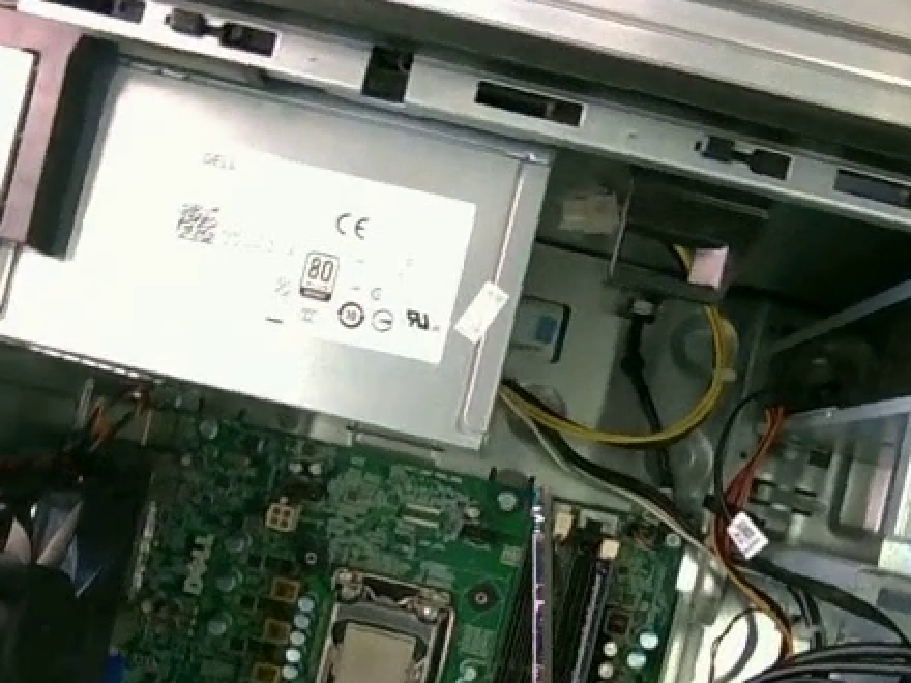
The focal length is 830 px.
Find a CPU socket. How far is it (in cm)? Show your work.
Location: (384, 648)
Endpoints: (324, 647), (434, 670)
Size in pixels = √((434 - 324)² + (670 - 647)²) = 112 px
Actual size ≈ 4.7 cm
Depth = focal length · actual size / size in pixels = 830 · 4.7 / 112 = 34.8 cm
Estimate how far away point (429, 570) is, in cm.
35.1
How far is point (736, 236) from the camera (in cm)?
21.3
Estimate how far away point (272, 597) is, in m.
0.35
